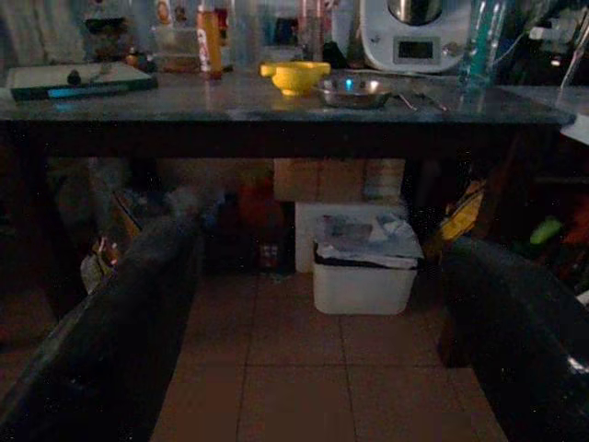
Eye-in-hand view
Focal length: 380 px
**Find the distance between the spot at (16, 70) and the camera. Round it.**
About 34 inches.

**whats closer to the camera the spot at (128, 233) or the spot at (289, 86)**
The spot at (289, 86).

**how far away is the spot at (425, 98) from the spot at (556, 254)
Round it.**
About 29 inches.

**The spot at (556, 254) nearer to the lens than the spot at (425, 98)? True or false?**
False.

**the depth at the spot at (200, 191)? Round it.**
About 52 inches.

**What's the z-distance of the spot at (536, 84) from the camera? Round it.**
About 41 inches.

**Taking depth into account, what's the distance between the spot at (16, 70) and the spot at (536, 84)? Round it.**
About 52 inches.

